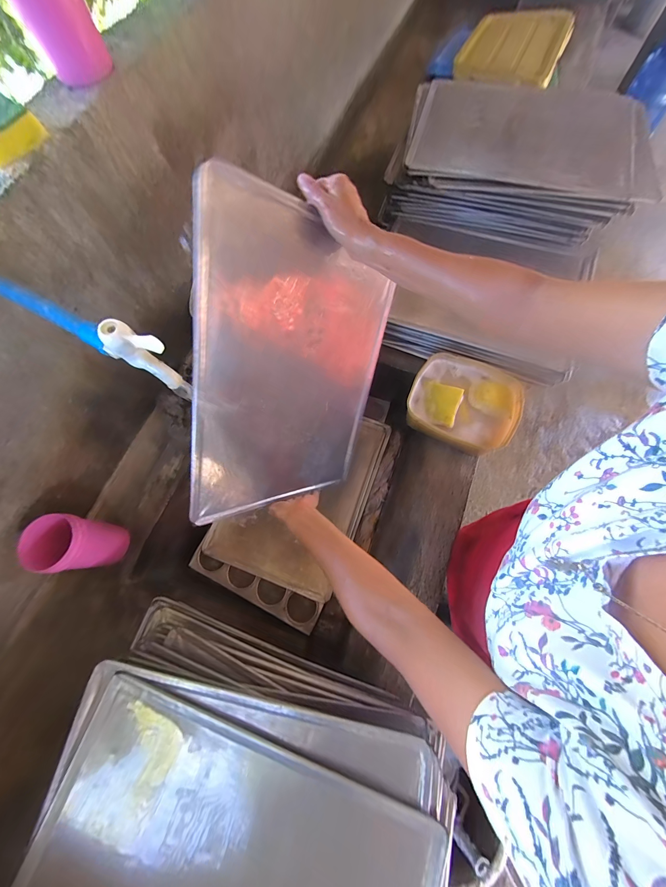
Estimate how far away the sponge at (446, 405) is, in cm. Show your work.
Endpoints: (444, 383), (444, 428)
Real size ≈ 8.8 cm
Size in pixels = 428 - 383 = 45 px
Focal length ≈ 310 px
Depth = focal length · real size / size in pixels = 310 · 8.8 / 45 = 60.6 cm
